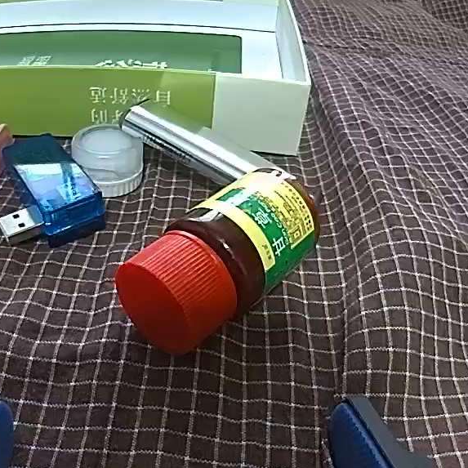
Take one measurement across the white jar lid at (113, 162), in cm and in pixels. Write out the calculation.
Physical size ≈ 2.5 cm
Edges: (76, 162), (143, 162)
Size in pixels = 143 - 76 = 67 px
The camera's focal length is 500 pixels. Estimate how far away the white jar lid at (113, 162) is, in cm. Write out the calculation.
Distance from the camera = focal length · physical size / size in pixels = 500 · 2.5 / 67 = 18.7 cm
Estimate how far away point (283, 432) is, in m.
0.12
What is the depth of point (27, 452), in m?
0.11
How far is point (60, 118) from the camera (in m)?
0.20
